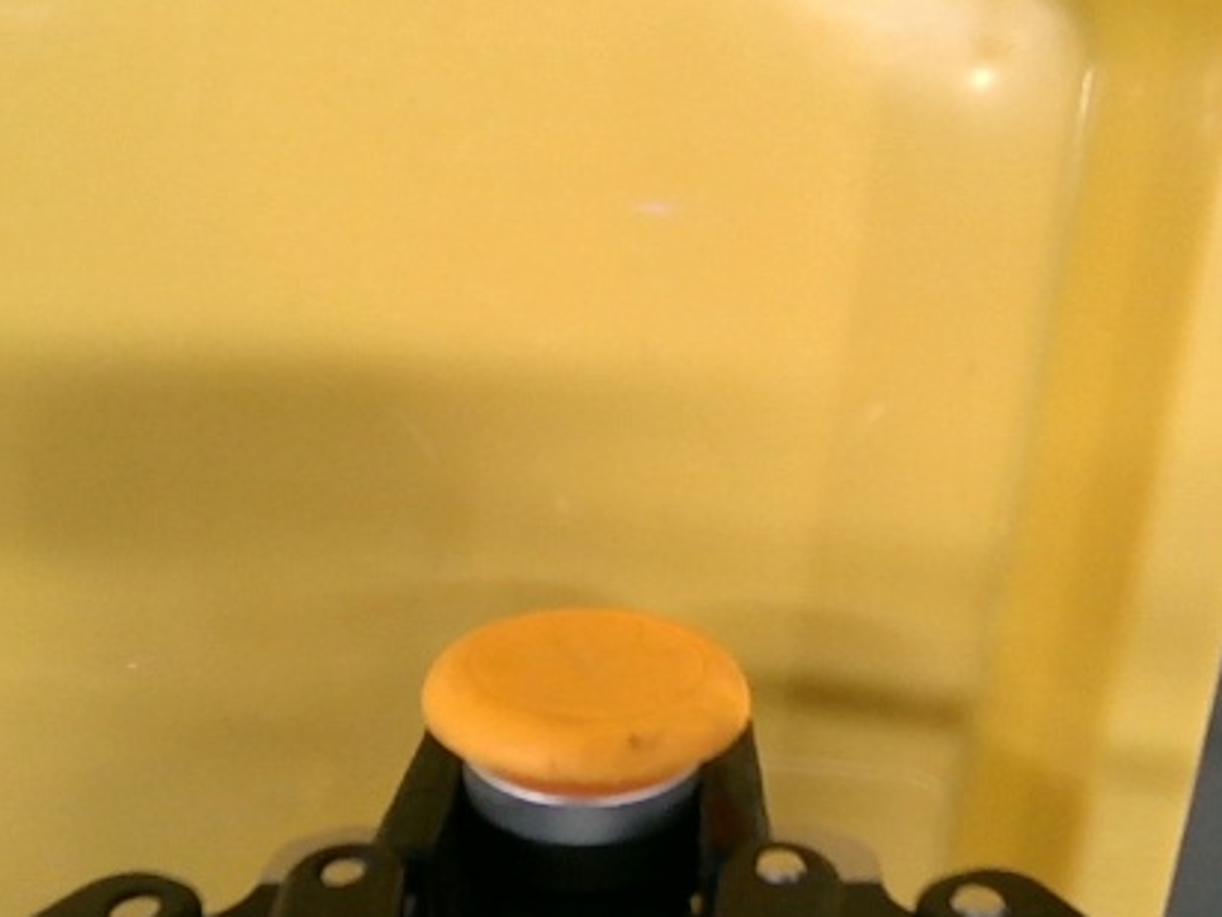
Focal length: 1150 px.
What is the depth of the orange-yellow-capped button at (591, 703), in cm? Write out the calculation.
Physical size ≈ 3.9 cm
Opposite edges: (425, 703), (748, 703)
Apparent size = 748 - 425 = 323 px
Distance = focal length × physical size / apparent size = 1150 × 3.9 / 323 = 13.9 cm
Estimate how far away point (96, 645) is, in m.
0.19
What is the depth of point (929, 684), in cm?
19.0
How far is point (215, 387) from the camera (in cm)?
18.3
